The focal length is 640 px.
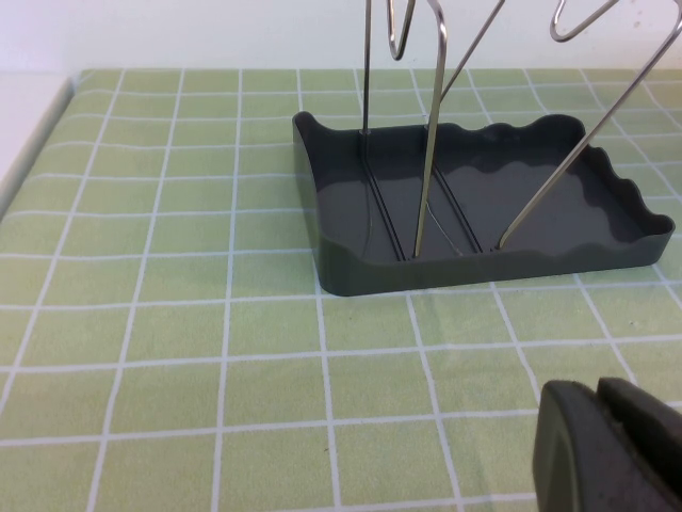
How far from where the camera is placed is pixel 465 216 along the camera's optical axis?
44.0 centimetres

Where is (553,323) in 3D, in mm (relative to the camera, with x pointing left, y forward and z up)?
(-120, 359, -33)

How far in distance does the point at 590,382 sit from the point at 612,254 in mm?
95

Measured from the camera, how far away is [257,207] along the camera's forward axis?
1.448ft

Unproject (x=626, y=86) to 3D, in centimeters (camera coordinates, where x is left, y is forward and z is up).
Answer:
(-27.0, 60.8, 16.6)

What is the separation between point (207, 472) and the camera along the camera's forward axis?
11.14 inches

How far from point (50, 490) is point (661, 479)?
26.1cm

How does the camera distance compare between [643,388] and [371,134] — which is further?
[371,134]

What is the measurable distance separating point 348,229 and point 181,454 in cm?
19.0

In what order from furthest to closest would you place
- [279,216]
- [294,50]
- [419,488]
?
[294,50] > [279,216] > [419,488]

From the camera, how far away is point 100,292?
0.371 metres

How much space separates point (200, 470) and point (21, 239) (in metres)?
0.213

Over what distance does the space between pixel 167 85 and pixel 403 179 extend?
0.251m

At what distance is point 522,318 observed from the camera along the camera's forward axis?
1.188 feet

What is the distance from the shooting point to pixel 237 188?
45.8cm

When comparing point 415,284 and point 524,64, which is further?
point 524,64

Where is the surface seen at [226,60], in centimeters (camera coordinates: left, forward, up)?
(10.5, 61.4, 19.4)

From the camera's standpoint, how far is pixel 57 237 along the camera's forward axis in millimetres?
410

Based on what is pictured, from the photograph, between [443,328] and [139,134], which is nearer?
[443,328]

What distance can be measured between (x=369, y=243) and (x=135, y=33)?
33.4 cm

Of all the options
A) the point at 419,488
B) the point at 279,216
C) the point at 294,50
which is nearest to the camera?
the point at 419,488

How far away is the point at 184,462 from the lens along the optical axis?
0.286 meters

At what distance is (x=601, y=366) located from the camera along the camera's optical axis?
0.336 meters
